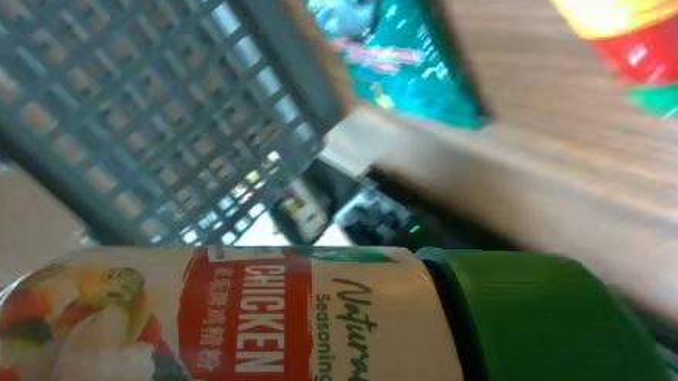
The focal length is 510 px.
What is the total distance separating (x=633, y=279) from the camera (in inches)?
12.04

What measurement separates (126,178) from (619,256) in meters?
0.390

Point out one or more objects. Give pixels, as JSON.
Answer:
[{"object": "green lid", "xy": [542, 377]}]

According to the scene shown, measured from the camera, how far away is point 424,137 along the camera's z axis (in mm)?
419

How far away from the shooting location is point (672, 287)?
0.280 meters

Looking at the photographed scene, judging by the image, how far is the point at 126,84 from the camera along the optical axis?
0.425 metres

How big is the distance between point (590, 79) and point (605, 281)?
0.168 metres

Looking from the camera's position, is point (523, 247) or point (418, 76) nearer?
point (418, 76)

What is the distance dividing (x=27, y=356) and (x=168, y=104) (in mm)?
415

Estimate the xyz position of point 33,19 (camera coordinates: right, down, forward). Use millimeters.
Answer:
(-235, -132, 374)

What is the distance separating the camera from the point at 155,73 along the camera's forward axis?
43.6cm

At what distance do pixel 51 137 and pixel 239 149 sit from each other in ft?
0.560

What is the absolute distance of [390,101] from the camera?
377 millimetres

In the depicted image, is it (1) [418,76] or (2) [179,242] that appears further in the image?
(2) [179,242]

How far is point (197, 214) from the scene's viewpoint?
499mm

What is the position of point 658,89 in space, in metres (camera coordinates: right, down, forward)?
(0.093, -0.029, 0.154)

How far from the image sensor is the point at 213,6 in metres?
0.448

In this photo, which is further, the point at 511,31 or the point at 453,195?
the point at 453,195
